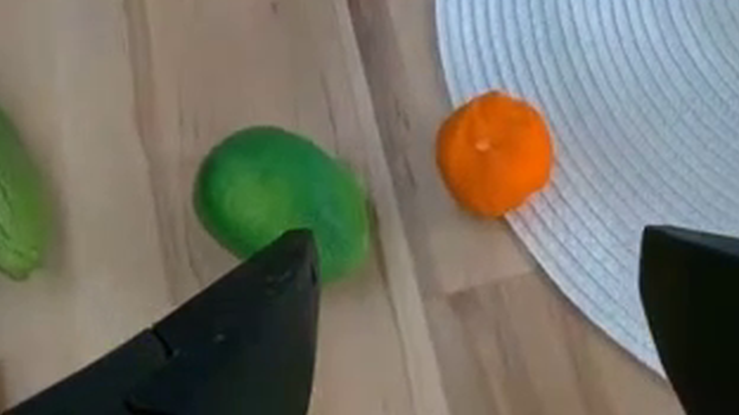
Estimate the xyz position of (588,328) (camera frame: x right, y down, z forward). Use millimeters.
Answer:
(78, 42, 273)

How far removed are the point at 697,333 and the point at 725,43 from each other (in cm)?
23.7

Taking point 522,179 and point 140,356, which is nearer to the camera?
point 140,356

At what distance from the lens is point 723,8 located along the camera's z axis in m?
0.29

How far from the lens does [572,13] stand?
0.992ft

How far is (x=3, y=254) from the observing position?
0.29 m

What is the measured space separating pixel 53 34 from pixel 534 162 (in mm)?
224

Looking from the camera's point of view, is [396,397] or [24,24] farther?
[24,24]

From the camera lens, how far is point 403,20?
0.32m

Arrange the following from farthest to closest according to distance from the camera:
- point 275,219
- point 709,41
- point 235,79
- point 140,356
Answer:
point 235,79
point 709,41
point 275,219
point 140,356

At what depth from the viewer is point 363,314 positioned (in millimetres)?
290

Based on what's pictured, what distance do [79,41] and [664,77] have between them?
25.0 cm

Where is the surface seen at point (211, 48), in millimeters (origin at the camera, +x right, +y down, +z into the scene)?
(-67, -69, 330)

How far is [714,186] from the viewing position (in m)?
0.28

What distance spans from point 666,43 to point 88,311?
0.25m

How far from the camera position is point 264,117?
31.7cm

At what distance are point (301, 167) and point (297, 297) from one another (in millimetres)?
175

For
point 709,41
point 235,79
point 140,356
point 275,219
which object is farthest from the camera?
point 235,79

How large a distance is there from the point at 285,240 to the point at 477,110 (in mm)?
179

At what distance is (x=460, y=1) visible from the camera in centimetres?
31.3

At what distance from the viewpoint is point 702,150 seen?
0.916 feet

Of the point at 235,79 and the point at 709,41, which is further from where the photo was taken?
the point at 235,79

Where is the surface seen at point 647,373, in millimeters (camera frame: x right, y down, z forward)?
(96, 57, 266)
